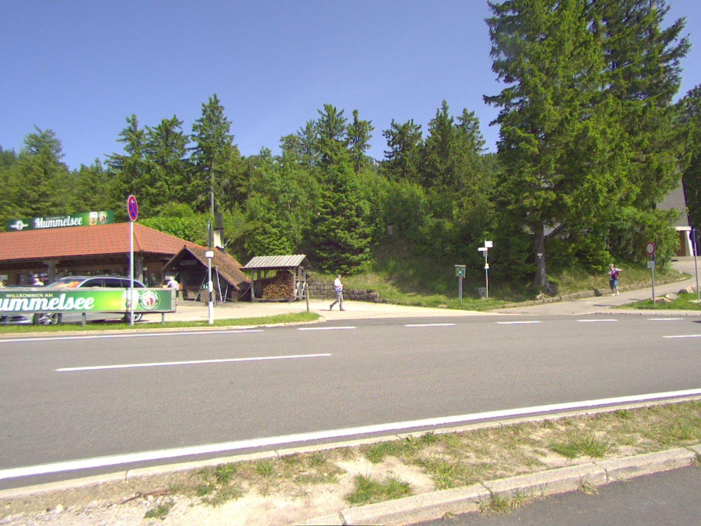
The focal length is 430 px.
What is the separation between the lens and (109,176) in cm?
7459

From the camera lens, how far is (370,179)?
33.1 meters

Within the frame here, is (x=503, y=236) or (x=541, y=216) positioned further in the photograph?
(x=503, y=236)

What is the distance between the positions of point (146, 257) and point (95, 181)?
5302 centimetres

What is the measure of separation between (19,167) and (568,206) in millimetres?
66216

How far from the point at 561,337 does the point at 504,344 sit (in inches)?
68.8

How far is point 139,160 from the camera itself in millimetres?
63398

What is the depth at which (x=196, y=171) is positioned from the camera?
201 ft

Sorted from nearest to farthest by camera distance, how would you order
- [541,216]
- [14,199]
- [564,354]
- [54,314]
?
[564,354] < [54,314] < [541,216] < [14,199]

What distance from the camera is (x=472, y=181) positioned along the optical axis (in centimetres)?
6925

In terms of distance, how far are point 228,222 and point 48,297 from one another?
2921cm

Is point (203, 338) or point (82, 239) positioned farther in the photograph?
point (82, 239)

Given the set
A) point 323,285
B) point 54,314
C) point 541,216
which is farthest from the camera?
point 323,285

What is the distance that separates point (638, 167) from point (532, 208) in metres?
8.64

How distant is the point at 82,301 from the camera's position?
10.3 meters

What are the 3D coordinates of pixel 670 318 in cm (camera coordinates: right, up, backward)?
(1003, -165, -1371)

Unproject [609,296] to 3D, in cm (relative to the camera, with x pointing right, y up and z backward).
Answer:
(1324, -166, -2227)

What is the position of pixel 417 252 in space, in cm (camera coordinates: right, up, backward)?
(453, 66, -2923)

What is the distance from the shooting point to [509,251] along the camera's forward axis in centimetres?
2392

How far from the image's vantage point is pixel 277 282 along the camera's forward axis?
89.5 feet

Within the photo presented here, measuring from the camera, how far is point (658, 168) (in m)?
26.1

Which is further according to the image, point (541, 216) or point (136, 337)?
point (541, 216)

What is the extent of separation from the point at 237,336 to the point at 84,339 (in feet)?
9.60
